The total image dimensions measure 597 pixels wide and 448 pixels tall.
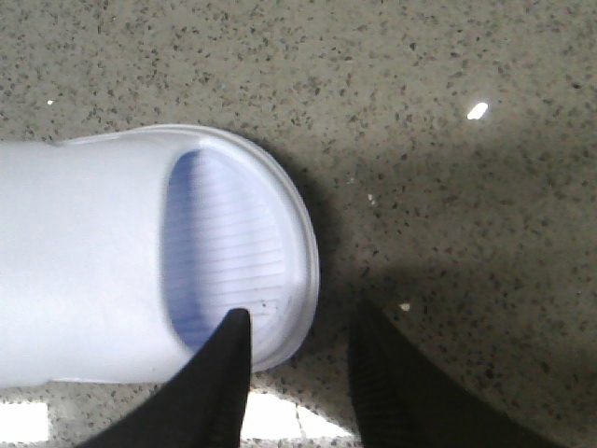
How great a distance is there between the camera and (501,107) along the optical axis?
0.174 meters

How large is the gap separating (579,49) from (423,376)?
0.153 meters

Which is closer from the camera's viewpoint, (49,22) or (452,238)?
(452,238)

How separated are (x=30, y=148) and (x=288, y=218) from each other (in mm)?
98

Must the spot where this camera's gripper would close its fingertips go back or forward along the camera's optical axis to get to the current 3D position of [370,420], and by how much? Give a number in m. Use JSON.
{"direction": "back", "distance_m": 0.022}

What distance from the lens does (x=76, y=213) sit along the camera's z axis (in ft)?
0.500

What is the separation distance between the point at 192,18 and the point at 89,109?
0.065 meters

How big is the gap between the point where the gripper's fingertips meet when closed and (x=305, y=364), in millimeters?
60

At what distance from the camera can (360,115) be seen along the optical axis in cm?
18.6

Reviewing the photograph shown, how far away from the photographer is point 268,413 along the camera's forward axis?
0.563 ft

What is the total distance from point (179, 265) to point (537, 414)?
0.130 metres

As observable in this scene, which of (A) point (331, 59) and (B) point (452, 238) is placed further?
(A) point (331, 59)

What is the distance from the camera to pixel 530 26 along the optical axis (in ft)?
0.583

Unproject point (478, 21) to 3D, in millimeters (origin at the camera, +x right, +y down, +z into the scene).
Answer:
(70, -77, 183)

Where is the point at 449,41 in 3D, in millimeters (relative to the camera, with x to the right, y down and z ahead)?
(59, -69, 184)

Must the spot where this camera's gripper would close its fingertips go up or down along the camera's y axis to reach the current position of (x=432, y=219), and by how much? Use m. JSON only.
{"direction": "up", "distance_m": 0.030}

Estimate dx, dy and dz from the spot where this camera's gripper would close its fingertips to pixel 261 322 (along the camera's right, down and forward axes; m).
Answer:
(-0.014, 0.005, 0.038)

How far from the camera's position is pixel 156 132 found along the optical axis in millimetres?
179

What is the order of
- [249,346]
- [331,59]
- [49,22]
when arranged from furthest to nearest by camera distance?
[49,22]
[331,59]
[249,346]

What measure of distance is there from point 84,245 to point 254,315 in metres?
0.060

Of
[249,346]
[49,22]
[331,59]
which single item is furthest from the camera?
[49,22]

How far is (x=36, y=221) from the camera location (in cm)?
15.1

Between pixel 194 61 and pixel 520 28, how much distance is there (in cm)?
13.7

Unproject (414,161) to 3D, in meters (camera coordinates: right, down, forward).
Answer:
(0.044, -0.021, 0.177)

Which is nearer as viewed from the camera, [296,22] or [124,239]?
[124,239]

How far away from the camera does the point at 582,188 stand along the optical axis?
0.162 metres

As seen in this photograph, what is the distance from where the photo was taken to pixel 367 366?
0.311ft
